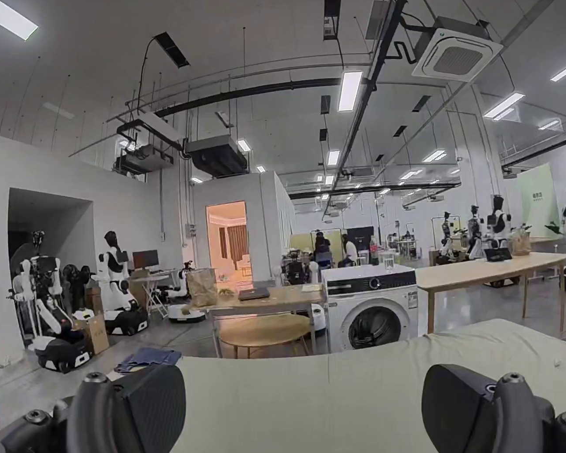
Camera-to-spot at pixel (311, 171) range? (Unit: centimetres)
Answer: 890
Would you say the spot at pixel (135, 202) or the spot at pixel (457, 304) is farther from the camera?
Answer: spot at pixel (135, 202)
Next, the distance between the spot at pixel (433, 451) and the spot at pixel (457, 304). (Unit: centimetres)
Answer: 345
distance the spot at pixel (235, 331) and the spot at pixel (135, 202)
(Unit: centimetres)
Answer: 480
Which sits closer to the camera, the spot at pixel (433, 451) or the spot at pixel (207, 333), in this frame?
Answer: spot at pixel (433, 451)
How far off is the spot at pixel (458, 301) from whoever took this picture? (Unit: centimetres)
Answer: 303
Tell me the distance between the spot at pixel (311, 171) and the spot at pixel (207, 333). (Unit: centimetres)
Answer: 706
Give me the range from the camera to the spot at pixel (235, 331). (Unit: centimetres)
Answer: 186
